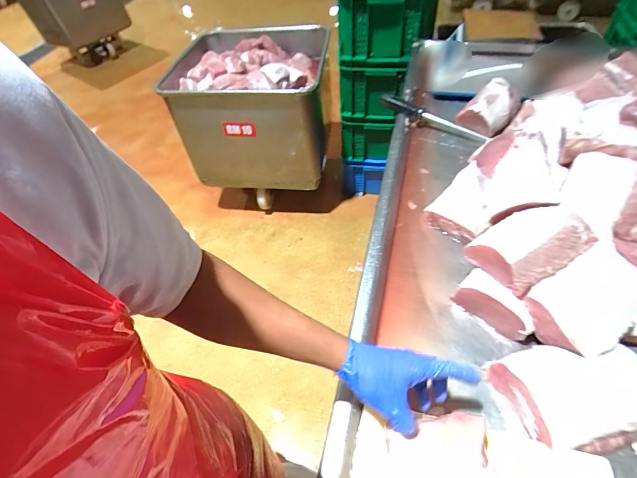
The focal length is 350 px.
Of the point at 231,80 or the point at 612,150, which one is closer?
the point at 612,150

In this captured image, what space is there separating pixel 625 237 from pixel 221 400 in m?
0.648

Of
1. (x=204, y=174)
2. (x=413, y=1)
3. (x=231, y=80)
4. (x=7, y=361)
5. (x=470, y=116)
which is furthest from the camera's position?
(x=204, y=174)

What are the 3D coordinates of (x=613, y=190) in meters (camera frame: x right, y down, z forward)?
(0.476, -0.078, 0.563)

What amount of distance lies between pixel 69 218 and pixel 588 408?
61.1 cm

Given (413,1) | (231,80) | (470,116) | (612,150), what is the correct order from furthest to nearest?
(231,80)
(413,1)
(470,116)
(612,150)

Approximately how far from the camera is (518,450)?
458 millimetres

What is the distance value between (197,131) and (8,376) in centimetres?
159.2

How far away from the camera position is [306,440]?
1254mm

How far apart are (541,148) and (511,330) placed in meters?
0.338

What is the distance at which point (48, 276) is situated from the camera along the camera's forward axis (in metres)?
0.144

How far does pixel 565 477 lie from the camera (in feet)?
1.409

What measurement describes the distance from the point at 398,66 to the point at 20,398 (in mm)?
1570

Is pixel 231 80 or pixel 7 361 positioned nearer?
pixel 7 361

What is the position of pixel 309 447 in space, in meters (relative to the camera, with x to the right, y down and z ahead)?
(-0.033, 0.742, 1.239)

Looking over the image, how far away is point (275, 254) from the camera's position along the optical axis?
5.982 feet

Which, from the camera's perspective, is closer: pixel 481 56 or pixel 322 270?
pixel 481 56

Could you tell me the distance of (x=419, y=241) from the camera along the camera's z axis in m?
0.712

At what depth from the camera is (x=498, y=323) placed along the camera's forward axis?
564 millimetres

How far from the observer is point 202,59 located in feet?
5.491

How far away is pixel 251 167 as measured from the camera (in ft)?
5.455

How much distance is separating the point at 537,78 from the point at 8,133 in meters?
1.204

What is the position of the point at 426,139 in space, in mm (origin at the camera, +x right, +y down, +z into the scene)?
(288, -266, 933)
